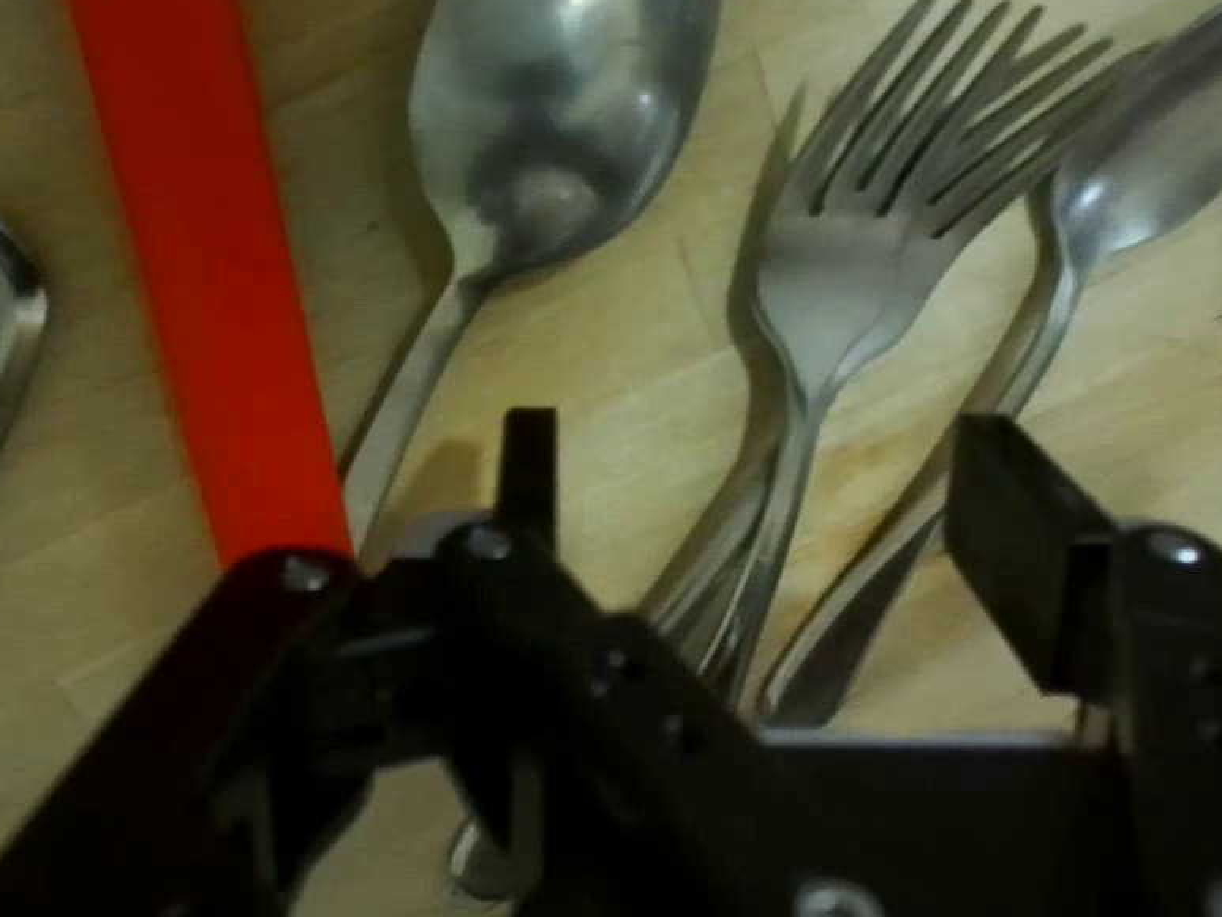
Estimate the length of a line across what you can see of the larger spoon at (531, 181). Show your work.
Physical size ≈ 3.4 cm
Opposite edges: (411, 146), (638, 214)
Size in pixels = √((638 - 411)² + (214 - 146)²) = 237 px
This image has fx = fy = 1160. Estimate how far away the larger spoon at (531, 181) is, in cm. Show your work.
Distance = focal length × physical size / size in pixels = 1160 × 3.4 / 237 = 16.6 cm
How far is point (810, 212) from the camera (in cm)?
19.0
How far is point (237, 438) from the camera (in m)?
0.17
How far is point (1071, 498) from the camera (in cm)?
13.6
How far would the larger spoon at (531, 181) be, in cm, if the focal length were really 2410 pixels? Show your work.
Distance = focal length × physical size / size in pixels = 2410 × 3.4 / 237 = 34.6 cm
